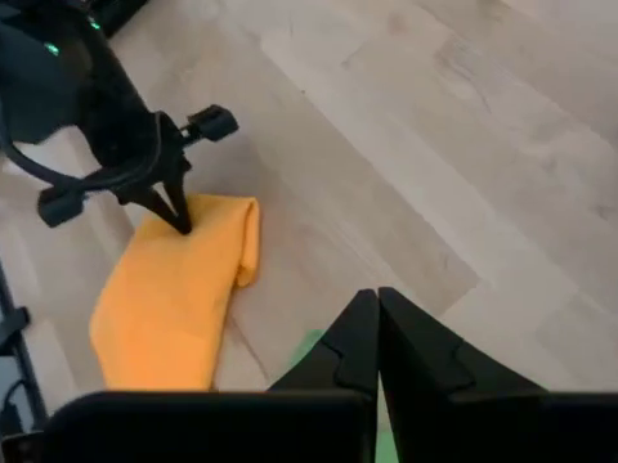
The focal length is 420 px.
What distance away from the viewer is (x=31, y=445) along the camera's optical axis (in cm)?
41.0

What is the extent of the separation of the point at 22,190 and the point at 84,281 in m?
0.193

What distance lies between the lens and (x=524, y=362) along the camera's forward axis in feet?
0.936

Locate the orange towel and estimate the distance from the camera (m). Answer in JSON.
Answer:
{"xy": [171, 302], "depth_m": 0.405}

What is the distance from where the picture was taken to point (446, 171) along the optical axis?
0.348 meters

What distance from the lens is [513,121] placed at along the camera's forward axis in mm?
336

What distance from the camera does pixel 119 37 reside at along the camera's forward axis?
59.4 centimetres

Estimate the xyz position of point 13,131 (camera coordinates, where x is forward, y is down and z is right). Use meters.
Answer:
(0.275, -0.063, -0.188)

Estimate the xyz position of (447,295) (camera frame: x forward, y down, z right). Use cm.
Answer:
(32.0, 5.0, 10.9)

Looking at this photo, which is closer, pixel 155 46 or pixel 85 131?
pixel 85 131

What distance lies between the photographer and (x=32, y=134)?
0.906ft

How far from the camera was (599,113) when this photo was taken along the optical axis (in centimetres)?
31.0

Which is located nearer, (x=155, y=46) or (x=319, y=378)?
(x=319, y=378)

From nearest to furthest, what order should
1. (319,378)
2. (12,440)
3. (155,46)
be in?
1. (319,378)
2. (12,440)
3. (155,46)

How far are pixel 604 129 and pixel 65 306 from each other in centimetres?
55.7

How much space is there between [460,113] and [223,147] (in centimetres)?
24.6

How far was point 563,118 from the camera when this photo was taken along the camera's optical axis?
320mm

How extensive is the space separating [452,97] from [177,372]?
1.149 feet
